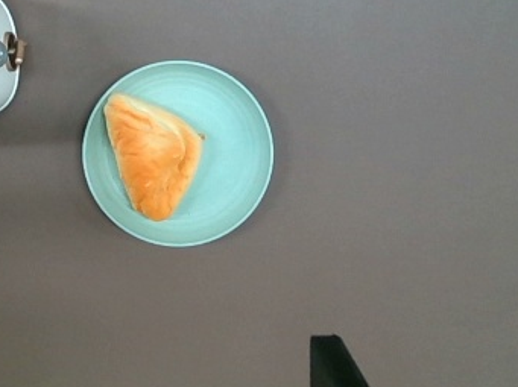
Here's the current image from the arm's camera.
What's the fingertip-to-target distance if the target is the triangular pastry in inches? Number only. 17.0
